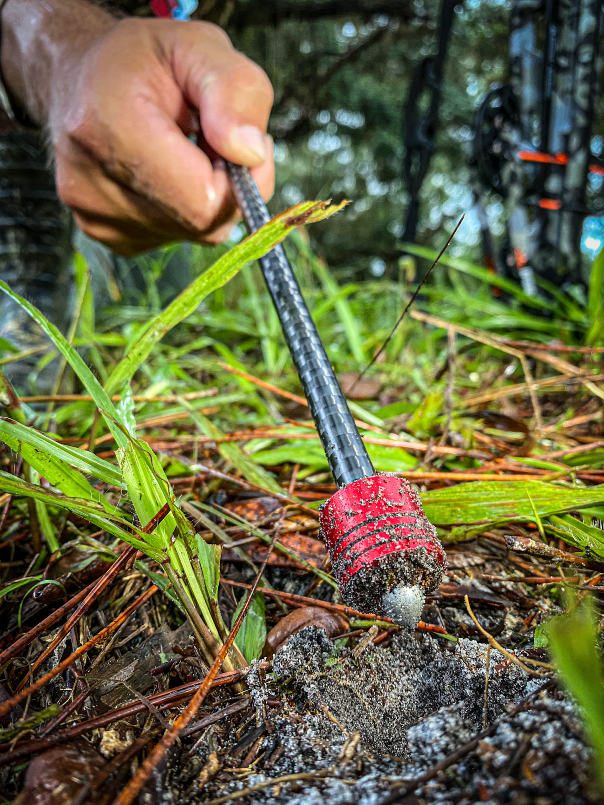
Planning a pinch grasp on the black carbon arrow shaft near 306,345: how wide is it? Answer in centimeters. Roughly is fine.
1 centimeter.
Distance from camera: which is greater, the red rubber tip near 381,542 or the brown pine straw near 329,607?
The brown pine straw.
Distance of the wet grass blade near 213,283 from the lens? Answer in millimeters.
146 millimeters.
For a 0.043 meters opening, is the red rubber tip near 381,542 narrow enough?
Yep.
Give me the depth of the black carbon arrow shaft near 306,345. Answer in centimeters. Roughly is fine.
15 centimeters.
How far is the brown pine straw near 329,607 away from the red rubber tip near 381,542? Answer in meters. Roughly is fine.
0.03 meters.
